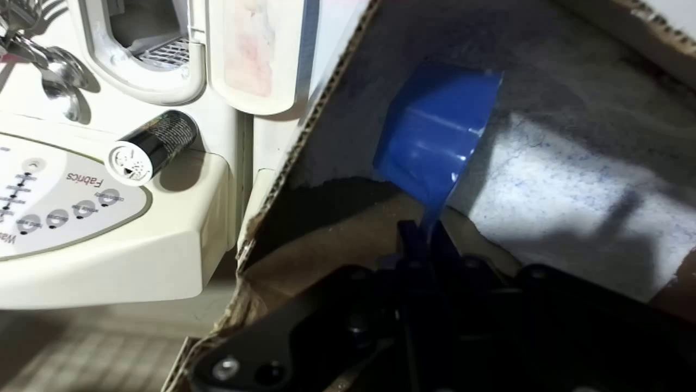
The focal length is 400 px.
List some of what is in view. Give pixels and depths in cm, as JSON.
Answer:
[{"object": "blue plastic scoop", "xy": [437, 128], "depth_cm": 16.0}]

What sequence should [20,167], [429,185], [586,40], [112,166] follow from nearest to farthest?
1. [429,185]
2. [586,40]
3. [112,166]
4. [20,167]

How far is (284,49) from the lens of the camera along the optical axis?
356 millimetres

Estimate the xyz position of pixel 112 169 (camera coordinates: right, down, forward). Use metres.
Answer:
(-0.204, -0.025, 0.342)

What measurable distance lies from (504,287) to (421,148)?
0.072 m

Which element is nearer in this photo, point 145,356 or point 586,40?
point 586,40

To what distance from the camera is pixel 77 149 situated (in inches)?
16.28

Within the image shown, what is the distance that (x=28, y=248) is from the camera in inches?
14.18

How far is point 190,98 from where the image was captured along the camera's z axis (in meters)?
0.399

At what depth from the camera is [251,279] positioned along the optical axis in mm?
181

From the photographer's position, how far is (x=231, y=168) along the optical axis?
44.8cm

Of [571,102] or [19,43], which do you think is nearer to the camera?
[571,102]

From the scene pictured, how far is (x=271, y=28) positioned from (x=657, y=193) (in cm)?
32.9

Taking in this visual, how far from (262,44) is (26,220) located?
0.272 metres

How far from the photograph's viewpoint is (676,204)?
0.281m

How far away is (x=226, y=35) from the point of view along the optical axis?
1.176ft

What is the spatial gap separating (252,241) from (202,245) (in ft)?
0.844

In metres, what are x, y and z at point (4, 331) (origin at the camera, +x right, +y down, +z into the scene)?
(-0.557, 0.213, 0.642)
